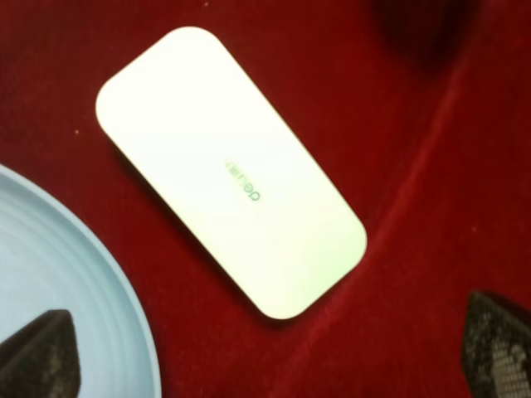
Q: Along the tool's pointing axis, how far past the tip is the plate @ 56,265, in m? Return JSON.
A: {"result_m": 0.095}
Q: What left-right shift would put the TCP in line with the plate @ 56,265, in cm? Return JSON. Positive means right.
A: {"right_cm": -9.1}
